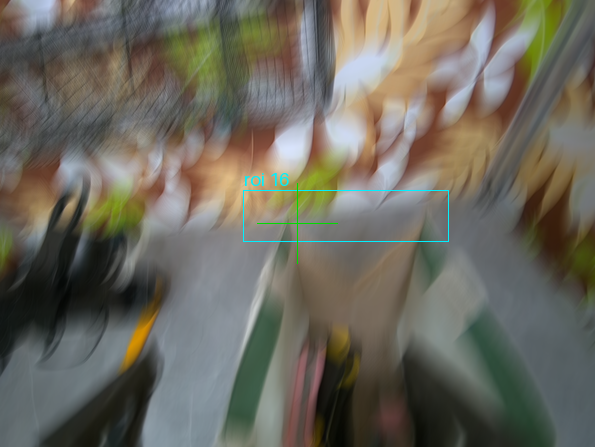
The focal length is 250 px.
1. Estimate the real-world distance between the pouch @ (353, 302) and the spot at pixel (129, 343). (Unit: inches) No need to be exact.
17 inches
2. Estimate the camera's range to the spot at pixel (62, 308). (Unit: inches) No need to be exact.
11 inches
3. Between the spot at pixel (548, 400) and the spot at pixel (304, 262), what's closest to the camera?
the spot at pixel (304, 262)
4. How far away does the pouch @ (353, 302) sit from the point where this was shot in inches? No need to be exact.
10 inches
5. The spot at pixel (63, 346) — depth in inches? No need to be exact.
17 inches
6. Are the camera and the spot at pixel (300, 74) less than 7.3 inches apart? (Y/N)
N
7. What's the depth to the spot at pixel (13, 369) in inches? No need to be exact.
16 inches
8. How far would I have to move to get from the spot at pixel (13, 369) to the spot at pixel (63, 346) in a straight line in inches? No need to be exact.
4 inches
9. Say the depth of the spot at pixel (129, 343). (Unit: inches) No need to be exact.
17 inches
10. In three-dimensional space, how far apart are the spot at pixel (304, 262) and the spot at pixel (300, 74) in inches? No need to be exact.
13 inches
